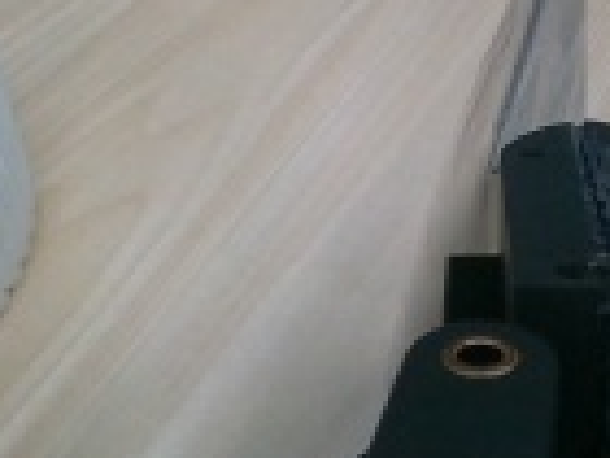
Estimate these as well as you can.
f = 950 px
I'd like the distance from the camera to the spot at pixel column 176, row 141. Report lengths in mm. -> 287
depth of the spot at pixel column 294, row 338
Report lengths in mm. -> 248
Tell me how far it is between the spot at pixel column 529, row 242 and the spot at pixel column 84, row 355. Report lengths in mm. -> 182
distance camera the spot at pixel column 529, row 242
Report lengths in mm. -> 86
